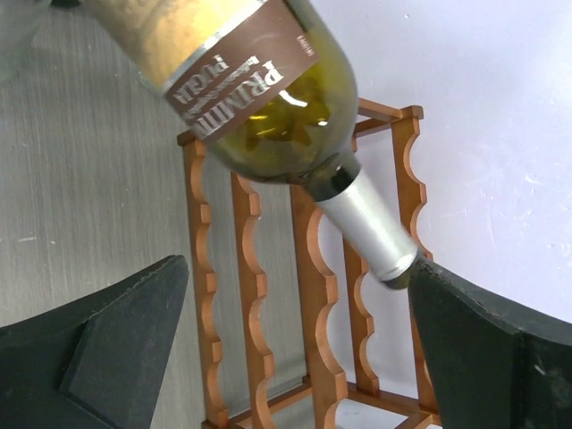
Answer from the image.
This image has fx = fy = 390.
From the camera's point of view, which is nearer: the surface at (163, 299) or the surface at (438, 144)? the surface at (163, 299)
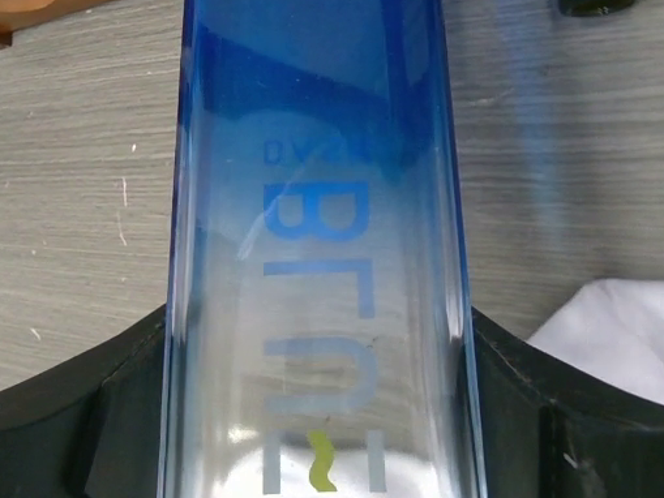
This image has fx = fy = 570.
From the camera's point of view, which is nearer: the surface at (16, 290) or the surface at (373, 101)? the surface at (373, 101)
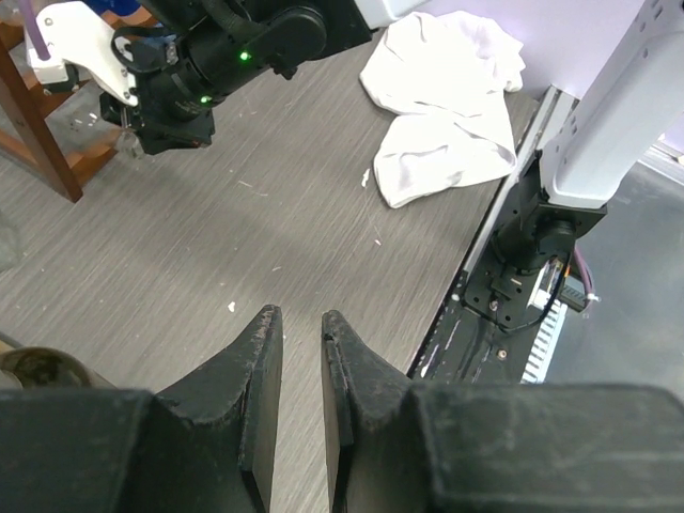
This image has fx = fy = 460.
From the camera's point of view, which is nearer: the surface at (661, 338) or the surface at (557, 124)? the surface at (661, 338)
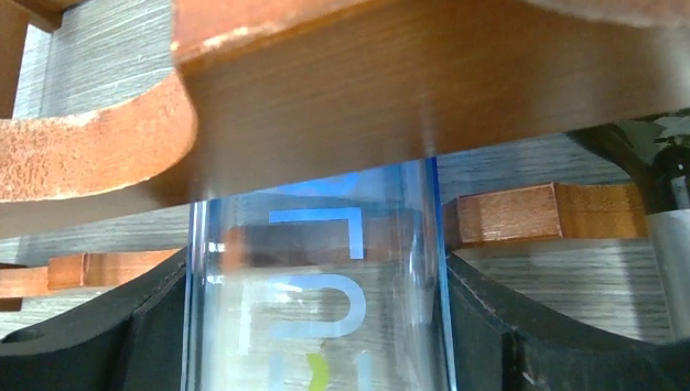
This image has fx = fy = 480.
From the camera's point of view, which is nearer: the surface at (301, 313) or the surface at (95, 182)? the surface at (95, 182)
